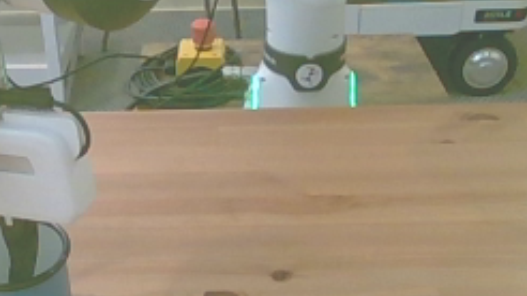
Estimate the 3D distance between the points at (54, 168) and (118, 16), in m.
0.113
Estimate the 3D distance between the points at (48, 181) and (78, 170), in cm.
2.3
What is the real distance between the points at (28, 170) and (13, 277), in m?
0.110
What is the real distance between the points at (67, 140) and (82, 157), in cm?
2.5
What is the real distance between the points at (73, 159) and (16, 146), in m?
0.041
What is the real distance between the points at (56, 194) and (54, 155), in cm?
3.1
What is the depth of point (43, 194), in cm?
59.3
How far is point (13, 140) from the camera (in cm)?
57.7
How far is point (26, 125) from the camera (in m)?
0.574
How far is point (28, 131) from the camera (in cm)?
57.1
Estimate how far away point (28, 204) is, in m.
0.603
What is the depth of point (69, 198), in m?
0.588
